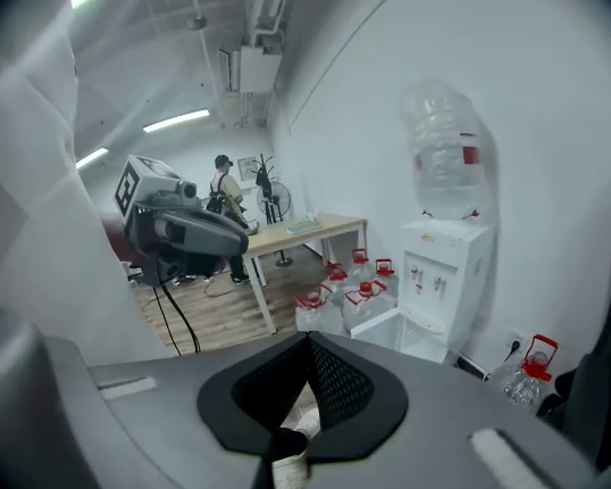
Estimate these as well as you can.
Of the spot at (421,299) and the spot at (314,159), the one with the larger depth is the spot at (314,159).
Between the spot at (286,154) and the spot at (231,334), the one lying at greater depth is the spot at (286,154).
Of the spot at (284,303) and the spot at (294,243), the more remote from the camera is the spot at (284,303).
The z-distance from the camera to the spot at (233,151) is 13.4 feet.
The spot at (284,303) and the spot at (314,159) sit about 5.7 feet from each other.
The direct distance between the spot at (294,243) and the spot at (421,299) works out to 2.9 feet.
